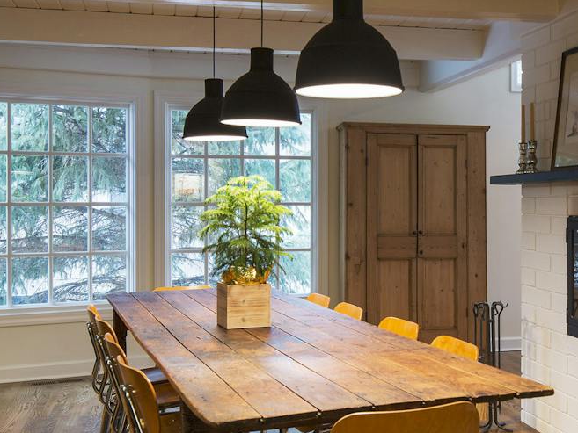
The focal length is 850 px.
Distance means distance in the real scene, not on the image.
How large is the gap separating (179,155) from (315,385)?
486cm

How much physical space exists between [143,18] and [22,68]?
1.55 meters

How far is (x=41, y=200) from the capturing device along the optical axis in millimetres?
7011

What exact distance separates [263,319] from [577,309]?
170 cm

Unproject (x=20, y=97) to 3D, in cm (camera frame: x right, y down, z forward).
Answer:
(-202, -90, 689)

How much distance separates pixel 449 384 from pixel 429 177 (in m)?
4.72

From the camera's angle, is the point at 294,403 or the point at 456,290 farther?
the point at 456,290

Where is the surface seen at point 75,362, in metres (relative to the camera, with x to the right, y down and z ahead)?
(-1.68, 1.17, 6.97)

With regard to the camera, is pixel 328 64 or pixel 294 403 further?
pixel 328 64

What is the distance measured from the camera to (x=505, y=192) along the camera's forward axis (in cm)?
787

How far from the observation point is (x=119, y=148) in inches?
282

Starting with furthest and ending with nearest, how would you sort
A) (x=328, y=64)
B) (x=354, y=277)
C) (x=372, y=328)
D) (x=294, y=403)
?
(x=354, y=277), (x=372, y=328), (x=328, y=64), (x=294, y=403)

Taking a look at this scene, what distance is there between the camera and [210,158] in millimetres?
7238

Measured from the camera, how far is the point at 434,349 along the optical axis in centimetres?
322

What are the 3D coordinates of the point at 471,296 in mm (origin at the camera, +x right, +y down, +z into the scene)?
(1551, 677, 7093)

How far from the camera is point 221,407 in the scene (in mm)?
2320

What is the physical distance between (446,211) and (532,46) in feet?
7.55

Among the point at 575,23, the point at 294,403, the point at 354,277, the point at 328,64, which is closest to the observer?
the point at 294,403

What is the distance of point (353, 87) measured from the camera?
2.90m

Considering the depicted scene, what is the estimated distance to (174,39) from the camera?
579 centimetres

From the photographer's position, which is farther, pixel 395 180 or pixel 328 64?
pixel 395 180

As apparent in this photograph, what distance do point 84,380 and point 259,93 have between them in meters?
3.58

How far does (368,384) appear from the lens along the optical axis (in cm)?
258
